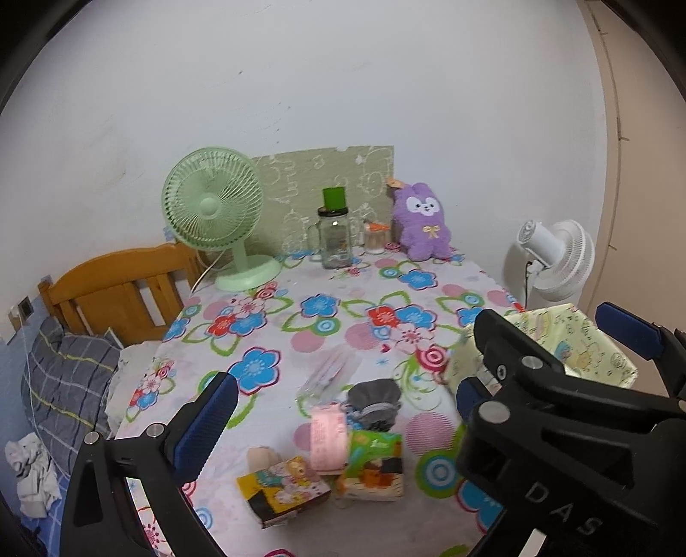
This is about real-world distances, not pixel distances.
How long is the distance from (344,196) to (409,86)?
0.385 meters

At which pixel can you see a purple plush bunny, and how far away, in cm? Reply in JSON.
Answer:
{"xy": [422, 227], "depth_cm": 60.7}

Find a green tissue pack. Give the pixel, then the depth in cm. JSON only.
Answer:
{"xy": [373, 466], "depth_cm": 20.4}

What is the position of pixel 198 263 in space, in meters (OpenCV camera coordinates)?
(-0.419, -0.103, 0.664)

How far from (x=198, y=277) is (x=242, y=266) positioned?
19.2 centimetres

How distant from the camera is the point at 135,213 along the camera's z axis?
575mm

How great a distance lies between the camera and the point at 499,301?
0.456 m

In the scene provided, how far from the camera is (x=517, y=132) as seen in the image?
23.49 inches

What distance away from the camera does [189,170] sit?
38.2 centimetres

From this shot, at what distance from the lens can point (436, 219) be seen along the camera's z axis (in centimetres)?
61.3

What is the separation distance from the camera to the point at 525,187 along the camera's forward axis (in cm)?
70.0

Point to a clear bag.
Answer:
(326, 372)

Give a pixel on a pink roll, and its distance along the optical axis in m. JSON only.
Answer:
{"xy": [327, 441], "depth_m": 0.250}

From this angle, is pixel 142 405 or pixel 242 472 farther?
pixel 142 405

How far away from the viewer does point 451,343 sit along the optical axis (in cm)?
37.3

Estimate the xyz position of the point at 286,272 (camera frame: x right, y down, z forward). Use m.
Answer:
(-0.144, -0.065, 0.626)

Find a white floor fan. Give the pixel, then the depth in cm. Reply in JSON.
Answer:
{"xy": [552, 257], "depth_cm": 63.1}

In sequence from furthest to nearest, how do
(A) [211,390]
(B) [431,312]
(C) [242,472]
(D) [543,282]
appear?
(D) [543,282], (B) [431,312], (C) [242,472], (A) [211,390]

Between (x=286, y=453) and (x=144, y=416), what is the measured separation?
22.7 cm

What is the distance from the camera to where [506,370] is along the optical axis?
0.230ft

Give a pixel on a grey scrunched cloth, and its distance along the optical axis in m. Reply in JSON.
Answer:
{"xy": [373, 403], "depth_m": 0.258}

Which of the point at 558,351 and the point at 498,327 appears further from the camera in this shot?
the point at 558,351

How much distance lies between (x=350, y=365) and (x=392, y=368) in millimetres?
58
